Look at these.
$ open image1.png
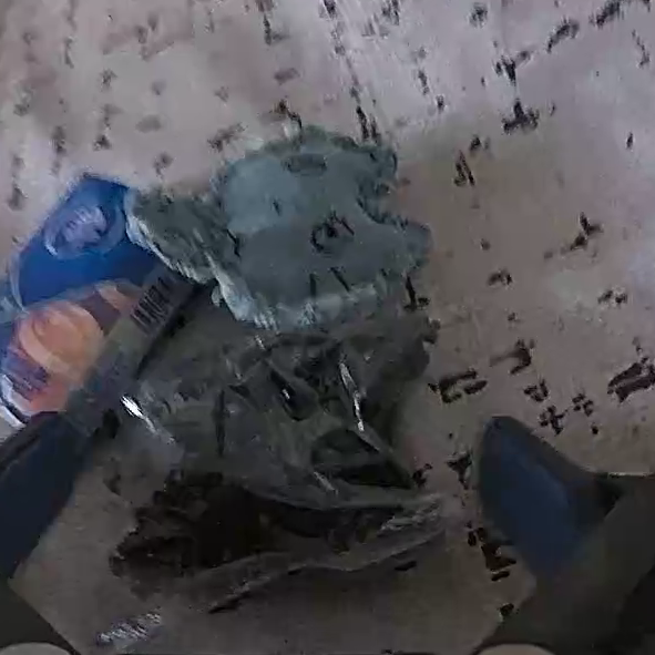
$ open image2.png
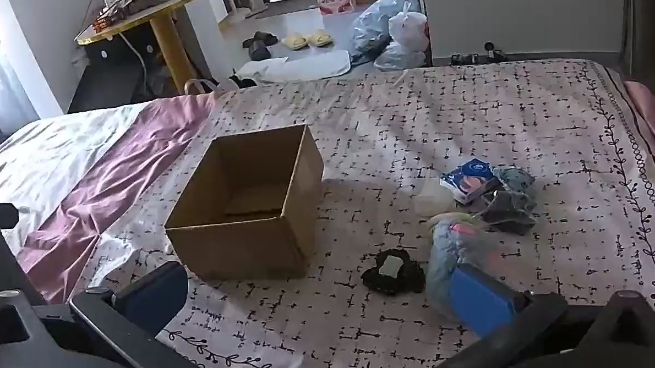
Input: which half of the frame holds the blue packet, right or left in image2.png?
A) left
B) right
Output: B
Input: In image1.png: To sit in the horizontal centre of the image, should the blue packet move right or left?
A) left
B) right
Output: B
